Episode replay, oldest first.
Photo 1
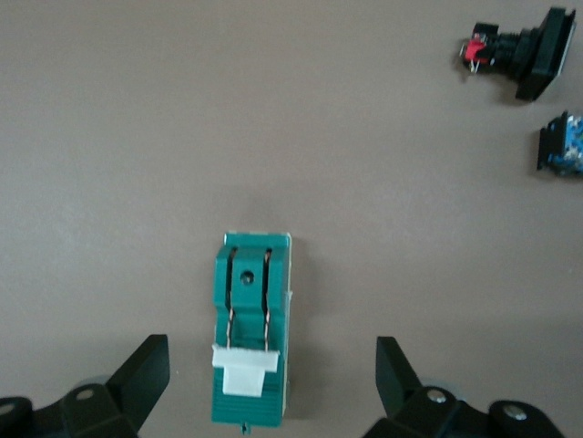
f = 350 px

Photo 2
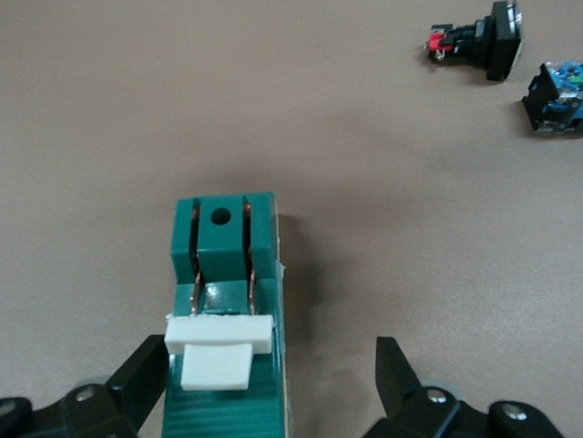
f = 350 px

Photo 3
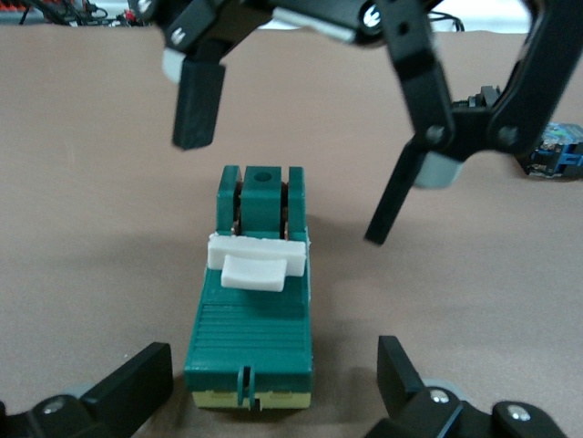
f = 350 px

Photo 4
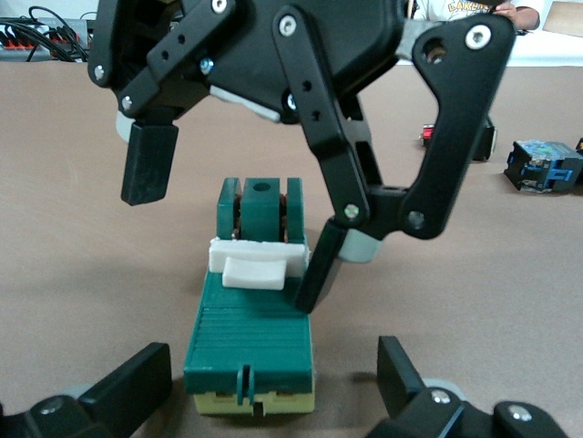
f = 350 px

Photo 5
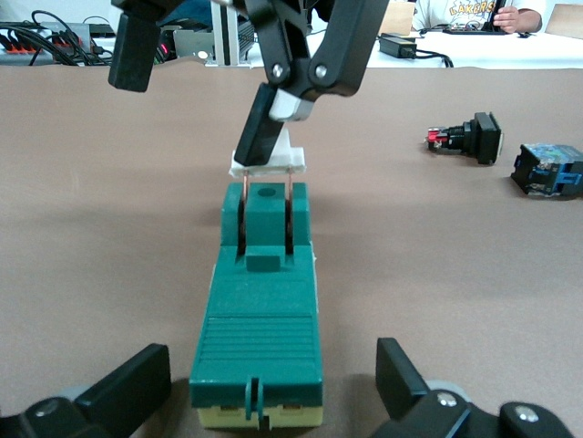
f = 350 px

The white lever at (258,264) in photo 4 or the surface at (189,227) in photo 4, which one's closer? The white lever at (258,264) in photo 4.
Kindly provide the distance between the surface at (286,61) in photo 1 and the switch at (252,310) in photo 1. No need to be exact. 19cm.
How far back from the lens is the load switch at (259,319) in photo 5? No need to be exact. 13cm.
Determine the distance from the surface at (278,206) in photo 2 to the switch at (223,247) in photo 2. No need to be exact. 7cm.
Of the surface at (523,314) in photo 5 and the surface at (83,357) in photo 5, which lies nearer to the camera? The surface at (83,357) in photo 5.
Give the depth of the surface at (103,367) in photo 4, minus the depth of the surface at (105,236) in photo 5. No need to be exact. -7cm.
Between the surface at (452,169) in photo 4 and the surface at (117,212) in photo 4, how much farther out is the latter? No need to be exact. 15cm.
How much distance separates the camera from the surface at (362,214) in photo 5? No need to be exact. 25cm.
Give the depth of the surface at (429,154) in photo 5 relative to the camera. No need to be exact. 34cm.
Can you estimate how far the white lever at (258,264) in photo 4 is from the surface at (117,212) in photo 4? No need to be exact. 16cm.
